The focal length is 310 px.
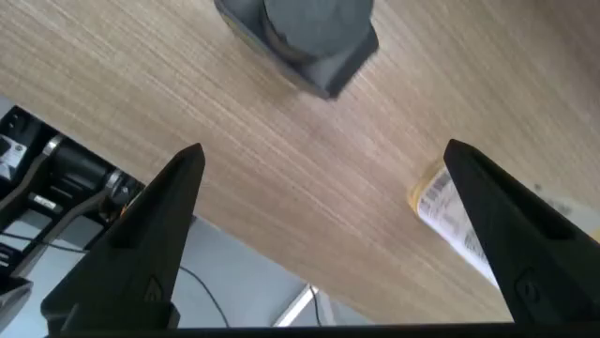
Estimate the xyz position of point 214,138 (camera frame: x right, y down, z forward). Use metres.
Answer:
(-0.060, -0.021, 0.217)

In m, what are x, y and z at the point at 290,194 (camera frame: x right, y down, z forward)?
(-0.006, 0.021, 0.236)

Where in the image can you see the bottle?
(454, 208)

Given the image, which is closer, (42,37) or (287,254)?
(42,37)

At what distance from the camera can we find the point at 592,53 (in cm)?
24.0

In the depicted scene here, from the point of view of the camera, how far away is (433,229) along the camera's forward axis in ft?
0.847

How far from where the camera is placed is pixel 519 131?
25.0cm

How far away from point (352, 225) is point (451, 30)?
0.164 meters

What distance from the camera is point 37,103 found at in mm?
195

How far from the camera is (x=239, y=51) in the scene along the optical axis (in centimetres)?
20.4

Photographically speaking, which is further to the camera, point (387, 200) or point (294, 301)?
point (294, 301)

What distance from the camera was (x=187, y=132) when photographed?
0.213 meters

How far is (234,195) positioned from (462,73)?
0.195 meters

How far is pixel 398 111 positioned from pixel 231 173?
0.134 metres

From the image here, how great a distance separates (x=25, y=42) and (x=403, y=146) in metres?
0.261

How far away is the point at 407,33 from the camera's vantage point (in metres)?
0.216

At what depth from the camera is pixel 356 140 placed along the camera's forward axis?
0.759 feet

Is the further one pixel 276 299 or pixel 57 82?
pixel 276 299
